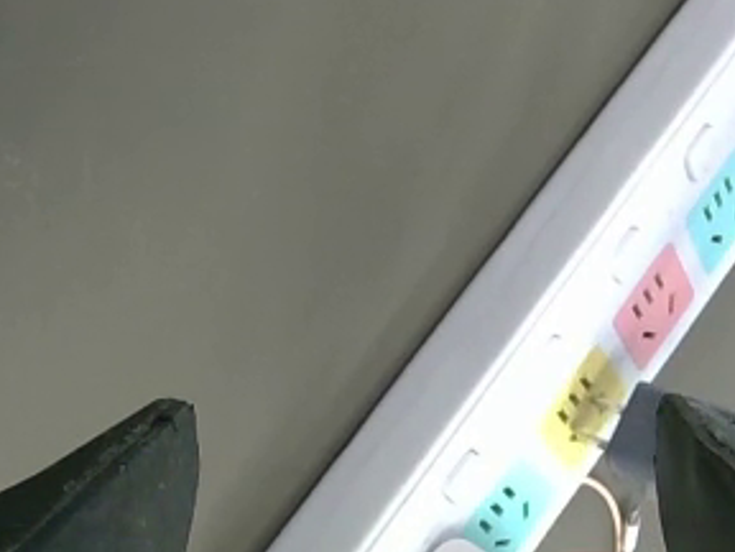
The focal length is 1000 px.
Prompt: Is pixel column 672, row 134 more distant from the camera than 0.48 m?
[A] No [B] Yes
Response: A

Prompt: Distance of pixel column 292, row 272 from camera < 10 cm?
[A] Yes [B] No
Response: B

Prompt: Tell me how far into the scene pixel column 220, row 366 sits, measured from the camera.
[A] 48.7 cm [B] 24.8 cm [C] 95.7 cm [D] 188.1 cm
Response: B

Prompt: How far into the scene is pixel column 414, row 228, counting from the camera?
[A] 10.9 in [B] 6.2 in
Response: A

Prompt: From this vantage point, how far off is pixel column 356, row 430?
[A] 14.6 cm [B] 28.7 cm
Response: B

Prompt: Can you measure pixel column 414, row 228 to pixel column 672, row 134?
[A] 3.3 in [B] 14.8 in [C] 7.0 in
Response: A

